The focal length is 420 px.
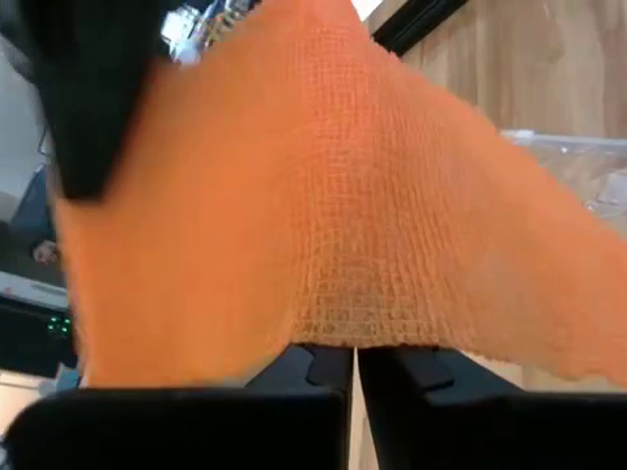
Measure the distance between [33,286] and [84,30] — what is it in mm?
4516

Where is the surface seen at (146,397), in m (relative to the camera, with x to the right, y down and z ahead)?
(-0.014, 0.014, 0.035)

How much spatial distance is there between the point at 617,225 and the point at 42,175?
12.092 ft

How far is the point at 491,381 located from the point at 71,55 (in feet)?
0.465

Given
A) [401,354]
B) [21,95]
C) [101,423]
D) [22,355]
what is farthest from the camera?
[21,95]

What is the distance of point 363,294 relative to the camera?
0.325ft

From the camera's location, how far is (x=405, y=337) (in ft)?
0.252

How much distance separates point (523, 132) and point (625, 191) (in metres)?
0.112

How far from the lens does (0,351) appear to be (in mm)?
3446

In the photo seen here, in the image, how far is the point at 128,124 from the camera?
0.446 feet

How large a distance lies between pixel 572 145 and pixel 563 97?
0.051 meters

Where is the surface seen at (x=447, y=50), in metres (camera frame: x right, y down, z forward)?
(0.166, -0.229, 0.523)

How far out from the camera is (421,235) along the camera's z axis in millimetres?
102

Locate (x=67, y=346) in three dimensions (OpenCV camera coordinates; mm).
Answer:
(-2143, 972, 3621)

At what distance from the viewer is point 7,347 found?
347.1 centimetres

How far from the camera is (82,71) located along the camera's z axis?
0.129 m

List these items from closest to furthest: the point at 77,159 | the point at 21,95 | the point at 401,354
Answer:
1. the point at 401,354
2. the point at 77,159
3. the point at 21,95

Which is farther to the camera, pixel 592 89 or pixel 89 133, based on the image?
pixel 592 89

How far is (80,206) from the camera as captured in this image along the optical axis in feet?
0.440

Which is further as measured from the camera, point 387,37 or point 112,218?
point 387,37

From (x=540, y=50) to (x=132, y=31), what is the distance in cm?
39.2

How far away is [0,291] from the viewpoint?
3704 mm

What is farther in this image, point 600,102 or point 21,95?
point 21,95
